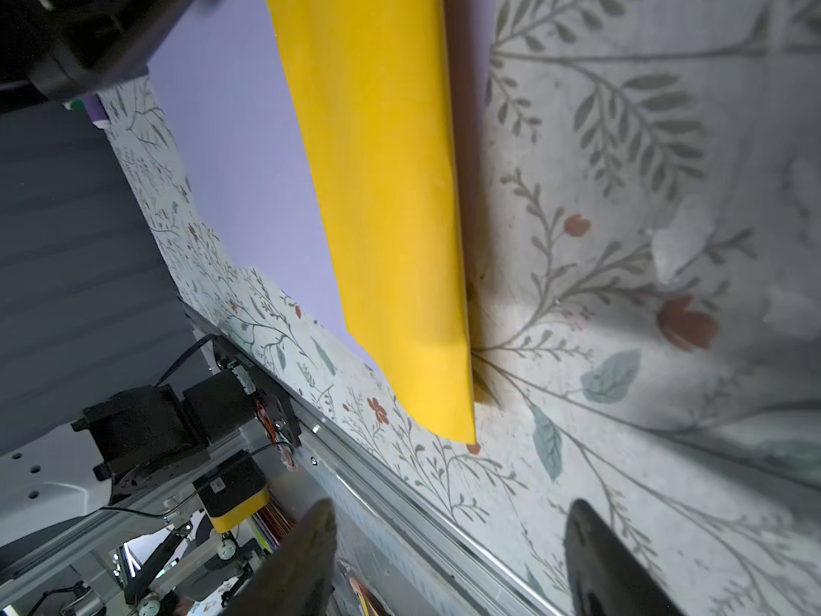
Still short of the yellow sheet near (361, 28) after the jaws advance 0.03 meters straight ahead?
Yes
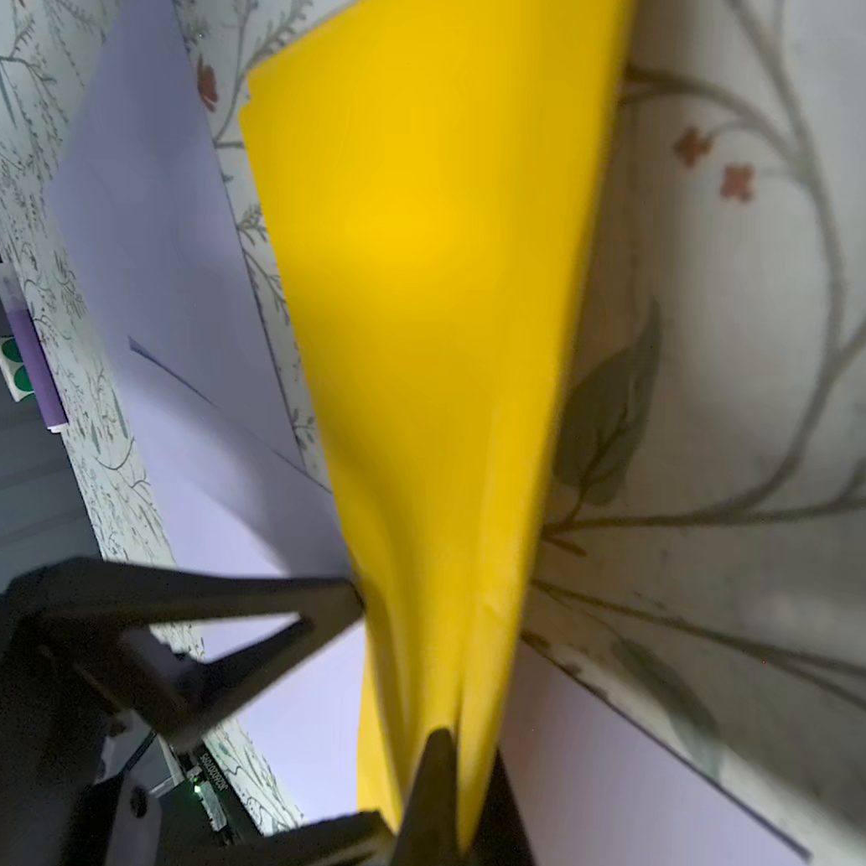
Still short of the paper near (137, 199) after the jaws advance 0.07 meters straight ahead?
Yes
